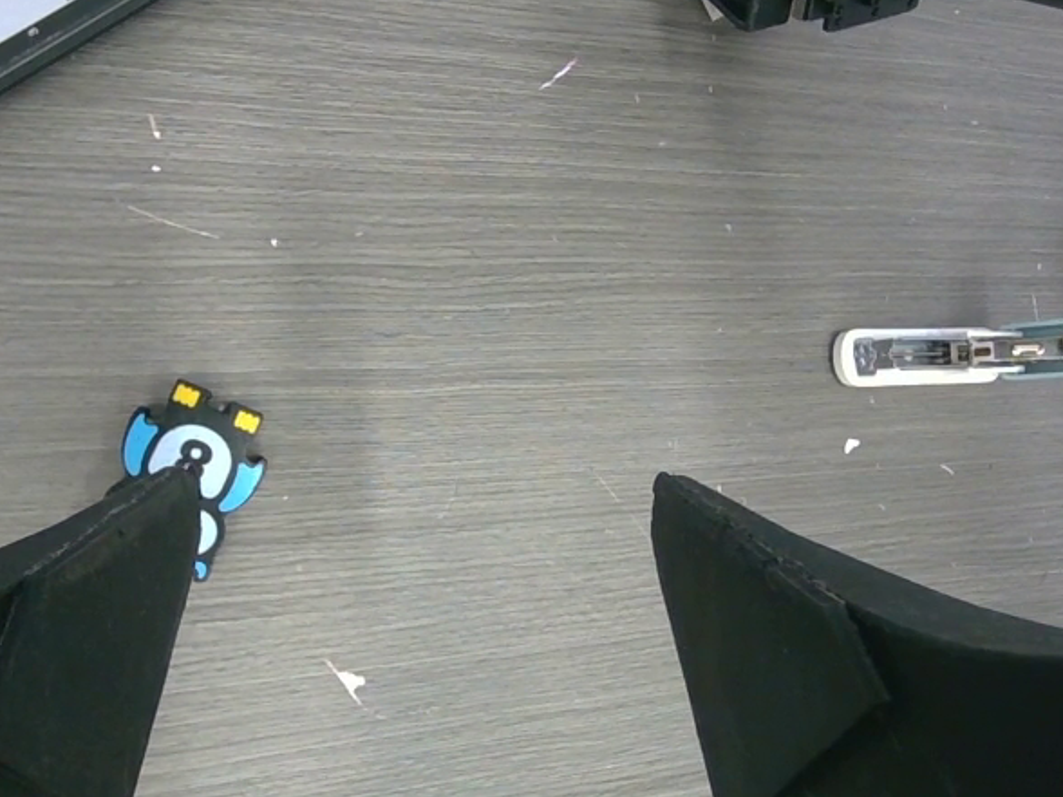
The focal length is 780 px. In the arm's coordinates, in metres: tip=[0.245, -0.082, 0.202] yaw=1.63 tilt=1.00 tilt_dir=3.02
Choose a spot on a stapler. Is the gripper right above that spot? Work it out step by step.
Stapler: at (1009, 347)
Spot straight below the gripper: (308, 481)
Error right in the picture ≈ 0.357 m
Error up in the picture ≈ 0.069 m
Picture right, in the arm's axes = (cos(yaw), sin(yaw)) = (cos(1.63), sin(1.63)) = (-0.059, 0.998)
Picture up, in the arm's axes = (-sin(yaw), cos(yaw)) = (-0.998, -0.059)
Move = error right × picture right + error up × picture up = 0.357 × (-0.059, 0.998) + 0.069 × (-0.998, -0.059) = (-0.090, 0.352) m
New position = tip + move = (0.245, -0.082) + (-0.090, 0.352) = (0.155, 0.270) m
Distance to move = √((-0.090)² + 0.352²) = 0.363 m
Lined up (within 0.02 m)? 0.363 ≥ 0.02, so no
